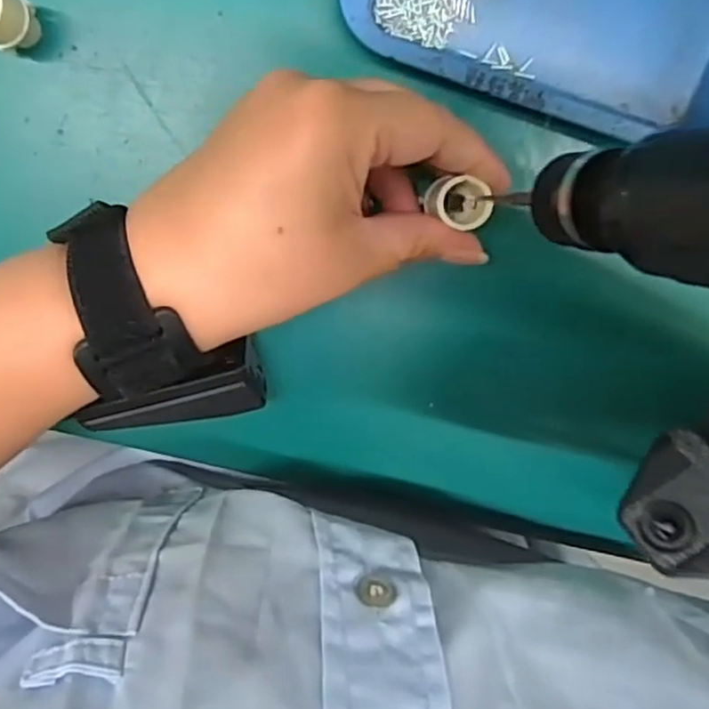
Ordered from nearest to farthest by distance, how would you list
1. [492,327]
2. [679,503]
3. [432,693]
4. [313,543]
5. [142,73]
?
1. [679,503]
2. [432,693]
3. [313,543]
4. [142,73]
5. [492,327]

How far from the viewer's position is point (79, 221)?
0.664 feet

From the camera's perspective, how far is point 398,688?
18.8 centimetres

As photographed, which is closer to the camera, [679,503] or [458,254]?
[679,503]

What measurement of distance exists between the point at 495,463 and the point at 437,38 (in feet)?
0.58

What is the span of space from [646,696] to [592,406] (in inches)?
4.45

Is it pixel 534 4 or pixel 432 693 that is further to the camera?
pixel 534 4

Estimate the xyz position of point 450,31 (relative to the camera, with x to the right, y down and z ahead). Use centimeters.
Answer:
(3.5, -12.3, 25.2)

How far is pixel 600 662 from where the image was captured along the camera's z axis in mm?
214

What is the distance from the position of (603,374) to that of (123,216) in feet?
0.65

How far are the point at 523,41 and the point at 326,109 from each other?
11.1cm

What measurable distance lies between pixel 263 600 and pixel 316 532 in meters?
0.03

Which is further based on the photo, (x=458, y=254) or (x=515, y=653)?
(x=458, y=254)

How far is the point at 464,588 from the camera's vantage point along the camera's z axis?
0.724 feet

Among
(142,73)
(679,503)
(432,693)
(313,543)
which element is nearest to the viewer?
(679,503)

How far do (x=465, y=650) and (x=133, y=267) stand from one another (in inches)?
5.70

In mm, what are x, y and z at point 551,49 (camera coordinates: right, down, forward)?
(74, -117, 261)

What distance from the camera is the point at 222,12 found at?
244 mm

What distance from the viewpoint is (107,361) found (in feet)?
0.66

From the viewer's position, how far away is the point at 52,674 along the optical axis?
0.17 m

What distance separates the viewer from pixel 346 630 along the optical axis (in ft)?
0.64

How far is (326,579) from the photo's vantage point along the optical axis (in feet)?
0.67

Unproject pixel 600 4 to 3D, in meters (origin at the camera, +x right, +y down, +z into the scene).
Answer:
(0.091, -0.132, 0.258)
